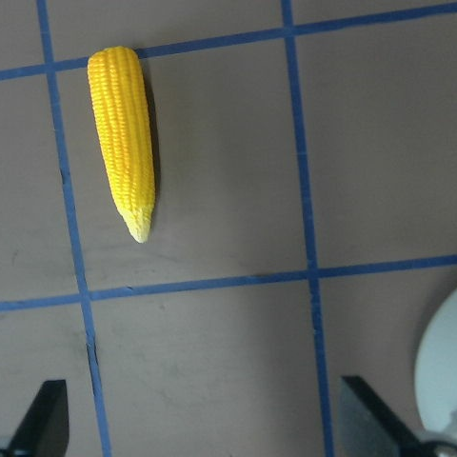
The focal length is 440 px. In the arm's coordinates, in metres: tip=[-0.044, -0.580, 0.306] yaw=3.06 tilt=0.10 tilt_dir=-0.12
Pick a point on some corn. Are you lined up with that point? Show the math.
Corn: pixel (114, 69)
Where the gripper would land: (205, 255)
Offset right in the image ~ -0.080 m
Offset up in the image ~ 0.179 m
Image right, in the arm's axes = (cos(yaw), sin(yaw)) = (cos(3.06), sin(3.06)) = (-0.997, 0.082)
Image up, in the arm's axes = (-sin(yaw), cos(yaw)) = (-0.082, -0.997)
Move = offset right * image right + offset up * image up = -0.080 * (-0.997, 0.082) + 0.179 * (-0.082, -0.997) = (0.065, -0.185) m
New position = tip + move = (-0.044, -0.580) + (0.065, -0.185) = (0.021, -0.765) m
Length of the move = sqrt(0.065**2 + (-0.185)**2) = 0.196 m
Lined up (within 0.02 m)? 0.196 >= 0.02, so no
